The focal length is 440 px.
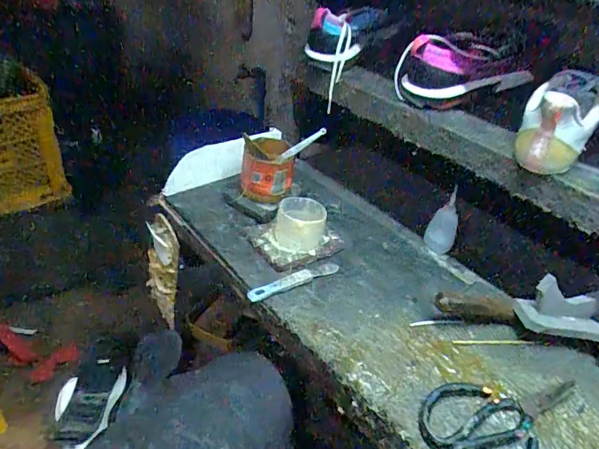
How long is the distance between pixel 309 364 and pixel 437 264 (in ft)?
0.884

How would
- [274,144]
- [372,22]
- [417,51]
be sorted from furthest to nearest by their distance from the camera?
[274,144] > [372,22] > [417,51]

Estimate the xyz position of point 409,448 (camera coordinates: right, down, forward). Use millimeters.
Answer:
(105, 214, 414)

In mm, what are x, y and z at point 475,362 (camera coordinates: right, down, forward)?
(197, 155, 488)

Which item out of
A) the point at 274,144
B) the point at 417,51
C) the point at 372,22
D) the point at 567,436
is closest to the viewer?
the point at 567,436

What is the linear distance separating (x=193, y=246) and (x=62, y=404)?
666 millimetres

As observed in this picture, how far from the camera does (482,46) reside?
542mm

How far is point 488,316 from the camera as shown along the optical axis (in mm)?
526

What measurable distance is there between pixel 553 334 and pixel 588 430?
0.355 feet

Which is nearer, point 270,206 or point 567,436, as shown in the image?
point 567,436

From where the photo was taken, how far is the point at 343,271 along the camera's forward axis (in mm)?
610

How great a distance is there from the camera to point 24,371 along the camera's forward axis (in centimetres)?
95.9

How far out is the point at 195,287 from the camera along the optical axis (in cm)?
62.3

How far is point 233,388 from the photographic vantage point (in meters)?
0.505

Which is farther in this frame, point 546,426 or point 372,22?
point 372,22

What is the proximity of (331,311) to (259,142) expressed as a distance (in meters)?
0.296

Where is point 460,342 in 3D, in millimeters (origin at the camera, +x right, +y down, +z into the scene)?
(188, 138, 510)

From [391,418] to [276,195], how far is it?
0.370m

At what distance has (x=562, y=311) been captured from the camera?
50.0 cm

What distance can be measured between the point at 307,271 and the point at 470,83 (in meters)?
0.327

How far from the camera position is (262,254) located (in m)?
0.606

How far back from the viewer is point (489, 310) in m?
0.526
